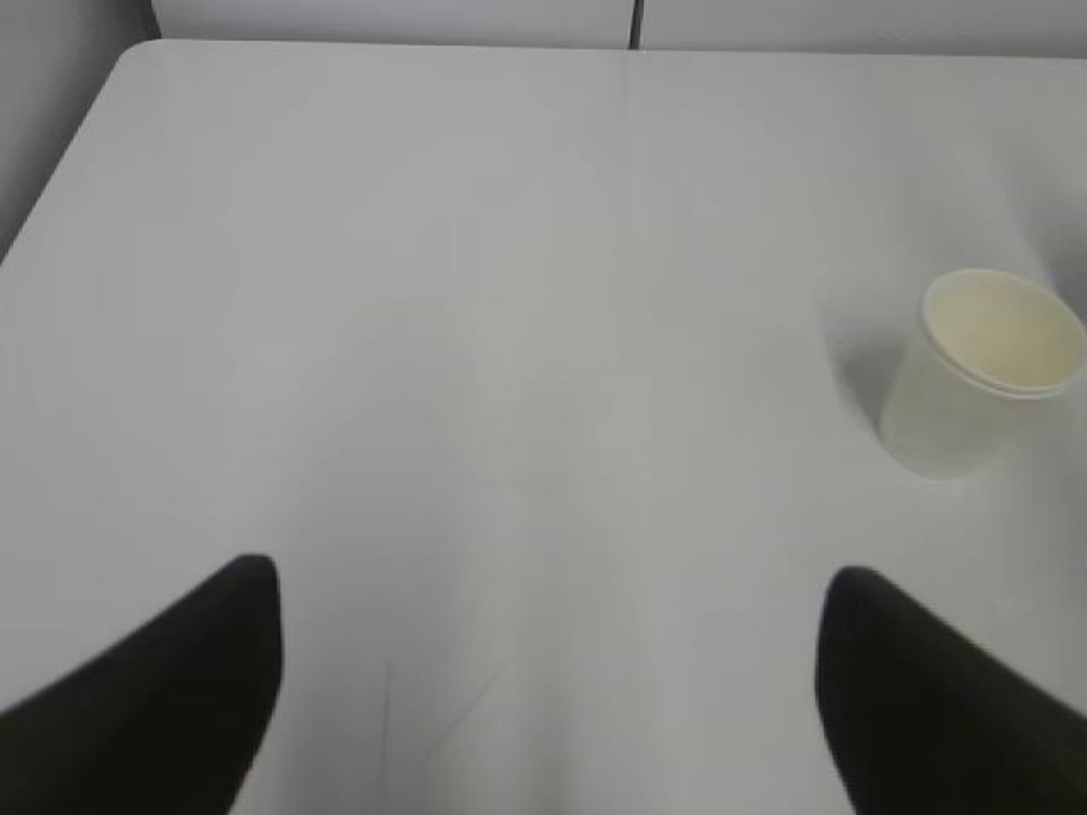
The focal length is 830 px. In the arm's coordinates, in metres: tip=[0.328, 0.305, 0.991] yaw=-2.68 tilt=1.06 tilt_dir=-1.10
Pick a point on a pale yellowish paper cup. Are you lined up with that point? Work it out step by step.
Pale yellowish paper cup: pixel (980, 376)
Where the gripper would land if lowered vertically: below the image
Gap right in the image ≈ 0.177 m
Gap up in the image ≈ 0.173 m
Image right, in the arm's axes = (cos(yaw), sin(yaw)) = (cos(-2.68), sin(-2.68)) = (-0.895, -0.445)
Image up, in the arm's axes = (-sin(yaw), cos(yaw)) = (0.445, -0.895)
Move = gap right * image right + gap up * image up = 0.177 * (-0.895, -0.445) + 0.173 * (0.445, -0.895) = (-0.081, -0.234) m
Target = tip + move = (0.328, 0.305) + (-0.081, -0.234) = (0.247, 0.071) m
Distance to move = sqrt((-0.081)^2 + (-0.234)^2) = 0.248 m
Lined up (within 0.02 m)? 0.248 >= 0.02, so no
